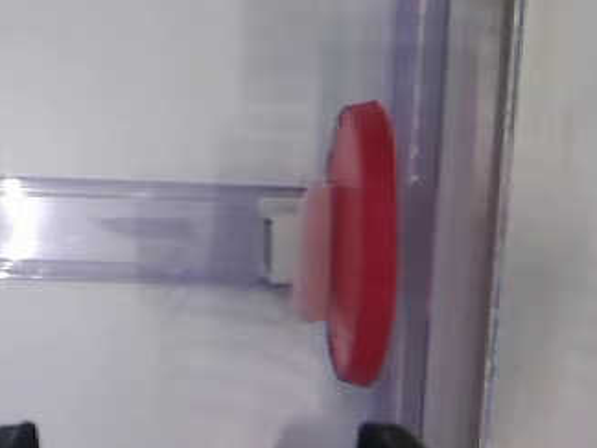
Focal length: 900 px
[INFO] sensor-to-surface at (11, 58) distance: 288 millimetres.
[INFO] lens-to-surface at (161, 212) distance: 300 millimetres.
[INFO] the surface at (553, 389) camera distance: 322 millimetres.
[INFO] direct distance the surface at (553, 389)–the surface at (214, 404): 116 millimetres.
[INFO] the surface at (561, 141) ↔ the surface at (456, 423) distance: 101 millimetres.
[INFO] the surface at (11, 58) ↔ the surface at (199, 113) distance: 64 millimetres.
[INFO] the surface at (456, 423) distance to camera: 320 millimetres.
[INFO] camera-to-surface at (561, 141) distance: 311 millimetres.
